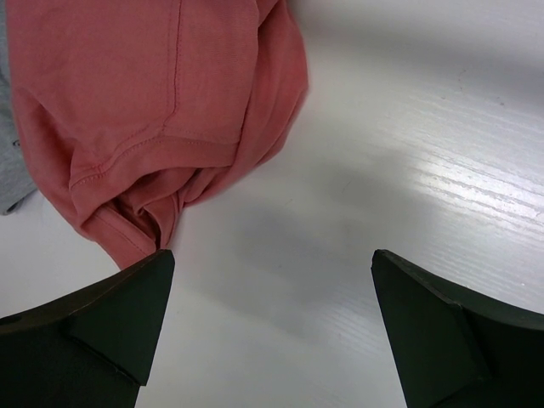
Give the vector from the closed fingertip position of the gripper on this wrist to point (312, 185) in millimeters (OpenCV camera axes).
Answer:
(26, -37, 75)

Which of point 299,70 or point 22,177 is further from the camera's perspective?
point 22,177

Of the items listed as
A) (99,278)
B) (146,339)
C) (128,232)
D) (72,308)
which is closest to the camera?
(72,308)

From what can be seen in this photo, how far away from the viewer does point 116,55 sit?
0.198m

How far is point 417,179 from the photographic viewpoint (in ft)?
0.667

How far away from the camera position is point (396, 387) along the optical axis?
8.56 inches

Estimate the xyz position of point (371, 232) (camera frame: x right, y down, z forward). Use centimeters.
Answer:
(6.0, 1.6, 21.4)

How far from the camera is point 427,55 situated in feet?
0.643

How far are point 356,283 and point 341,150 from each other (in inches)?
3.44

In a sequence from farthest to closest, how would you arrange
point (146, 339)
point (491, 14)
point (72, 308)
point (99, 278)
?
point (99, 278) → point (491, 14) → point (146, 339) → point (72, 308)

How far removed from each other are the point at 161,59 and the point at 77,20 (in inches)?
2.32

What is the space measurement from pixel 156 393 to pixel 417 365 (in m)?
0.255

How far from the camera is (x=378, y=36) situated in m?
0.203

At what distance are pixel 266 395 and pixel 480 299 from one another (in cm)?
20.7

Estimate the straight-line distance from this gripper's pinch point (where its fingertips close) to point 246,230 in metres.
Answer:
0.095

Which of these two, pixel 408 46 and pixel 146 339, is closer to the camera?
pixel 146 339

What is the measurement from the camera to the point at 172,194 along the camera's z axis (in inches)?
9.11

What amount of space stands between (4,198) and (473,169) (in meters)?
0.373

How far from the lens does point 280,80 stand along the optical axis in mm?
200

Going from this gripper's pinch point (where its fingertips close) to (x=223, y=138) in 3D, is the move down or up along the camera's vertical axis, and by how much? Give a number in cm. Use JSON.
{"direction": "up", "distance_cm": 6.3}

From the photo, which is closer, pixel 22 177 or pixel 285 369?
pixel 285 369

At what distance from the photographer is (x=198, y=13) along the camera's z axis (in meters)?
0.184

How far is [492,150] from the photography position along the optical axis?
0.190 m

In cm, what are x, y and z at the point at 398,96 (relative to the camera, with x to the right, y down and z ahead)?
(7.3, -6.8, 20.3)

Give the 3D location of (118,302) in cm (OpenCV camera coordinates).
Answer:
(-4.6, 2.7, 9.7)

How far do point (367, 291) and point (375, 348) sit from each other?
0.129 feet

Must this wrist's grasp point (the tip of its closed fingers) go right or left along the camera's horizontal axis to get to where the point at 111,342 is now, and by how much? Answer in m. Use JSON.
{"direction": "left", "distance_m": 0.044}
